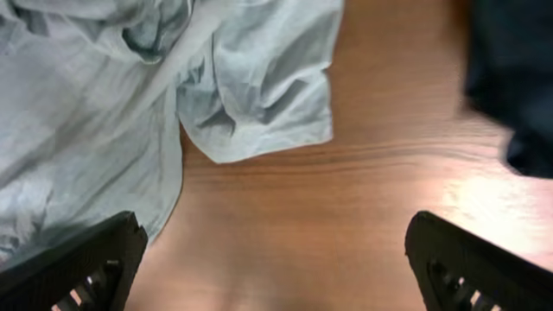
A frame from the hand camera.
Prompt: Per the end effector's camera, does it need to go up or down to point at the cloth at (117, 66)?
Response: up

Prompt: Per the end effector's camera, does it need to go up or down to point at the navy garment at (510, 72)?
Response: up

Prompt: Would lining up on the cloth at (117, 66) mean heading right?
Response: no

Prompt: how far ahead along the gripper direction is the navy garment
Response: approx. 0.097 metres

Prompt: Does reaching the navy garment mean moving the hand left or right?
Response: right

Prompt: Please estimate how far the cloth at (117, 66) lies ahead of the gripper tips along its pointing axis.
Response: approx. 0.195 metres

